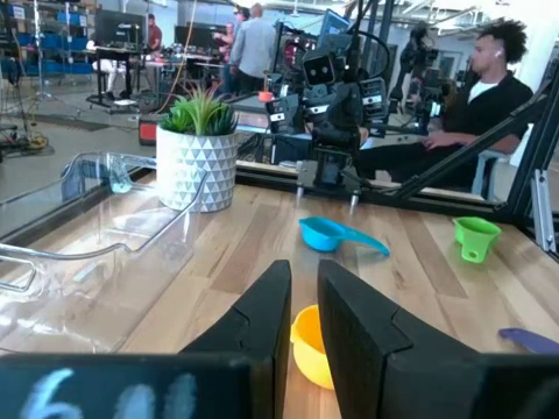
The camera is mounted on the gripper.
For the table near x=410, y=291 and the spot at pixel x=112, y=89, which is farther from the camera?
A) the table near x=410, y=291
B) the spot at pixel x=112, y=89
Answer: B) the spot at pixel x=112, y=89
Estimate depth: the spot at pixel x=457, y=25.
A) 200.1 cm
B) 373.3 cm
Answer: B) 373.3 cm
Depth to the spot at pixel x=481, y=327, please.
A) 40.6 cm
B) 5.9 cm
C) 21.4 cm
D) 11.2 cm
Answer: A) 40.6 cm
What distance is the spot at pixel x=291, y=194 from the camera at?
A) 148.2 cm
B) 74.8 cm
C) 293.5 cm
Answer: B) 74.8 cm
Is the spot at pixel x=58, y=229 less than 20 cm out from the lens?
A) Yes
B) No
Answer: B) No
